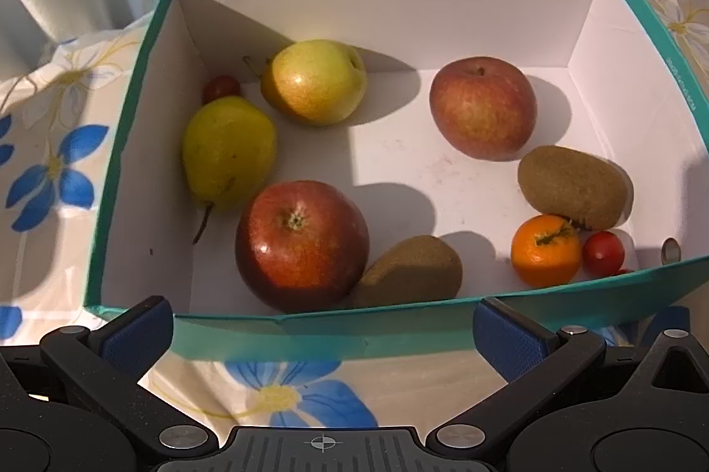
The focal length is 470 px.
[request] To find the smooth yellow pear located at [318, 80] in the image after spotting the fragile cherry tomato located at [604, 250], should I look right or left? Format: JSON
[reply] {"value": "left"}
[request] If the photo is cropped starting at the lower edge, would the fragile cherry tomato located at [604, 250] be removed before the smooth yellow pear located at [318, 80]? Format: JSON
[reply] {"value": "yes"}
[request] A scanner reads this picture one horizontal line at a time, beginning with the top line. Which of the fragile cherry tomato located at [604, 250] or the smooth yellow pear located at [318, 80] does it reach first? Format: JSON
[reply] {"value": "the smooth yellow pear"}
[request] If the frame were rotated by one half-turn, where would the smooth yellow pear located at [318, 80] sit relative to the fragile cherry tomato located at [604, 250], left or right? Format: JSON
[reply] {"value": "right"}
